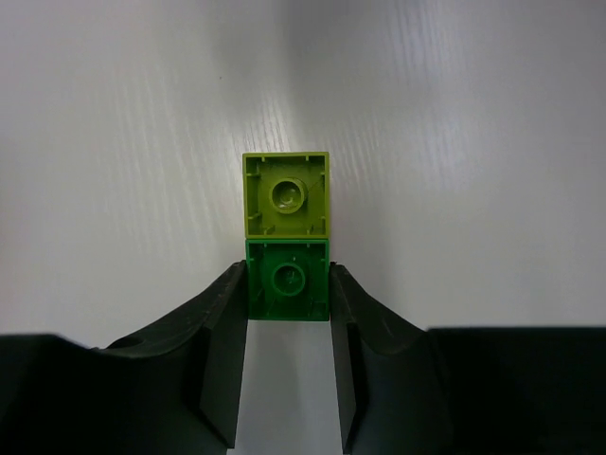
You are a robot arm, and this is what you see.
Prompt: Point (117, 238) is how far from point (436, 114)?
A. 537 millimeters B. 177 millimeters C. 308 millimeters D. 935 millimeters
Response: B. 177 millimeters

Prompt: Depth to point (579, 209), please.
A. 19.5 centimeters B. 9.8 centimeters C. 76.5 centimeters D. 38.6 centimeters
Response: A. 19.5 centimeters

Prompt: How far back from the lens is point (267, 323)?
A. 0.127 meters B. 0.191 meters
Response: B. 0.191 meters

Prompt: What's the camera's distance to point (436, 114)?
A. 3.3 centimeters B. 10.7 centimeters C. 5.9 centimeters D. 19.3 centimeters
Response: D. 19.3 centimeters

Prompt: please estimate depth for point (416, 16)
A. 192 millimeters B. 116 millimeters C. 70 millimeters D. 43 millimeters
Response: A. 192 millimeters

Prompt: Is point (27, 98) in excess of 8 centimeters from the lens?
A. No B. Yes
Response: B. Yes

